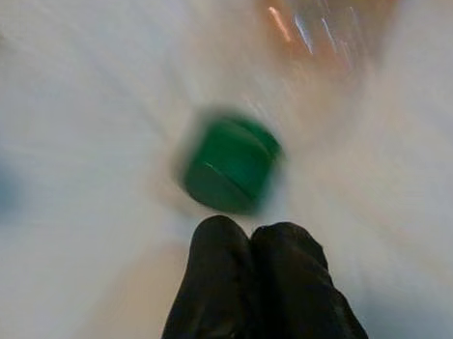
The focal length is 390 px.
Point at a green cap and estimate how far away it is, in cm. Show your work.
Position in the image: (231, 165)
Opposite edges: (194, 146), (269, 182)
Size in the image = sqrt((269 - 194)^2 + (182 - 146)^2) = 83 px
Physical size: about 2.6 cm
Depth = focal length * physical size / size in the image = 390 * 2.6 / 83 = 12.2 cm
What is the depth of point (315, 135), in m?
0.144
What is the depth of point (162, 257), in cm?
12.1
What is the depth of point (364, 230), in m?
0.127
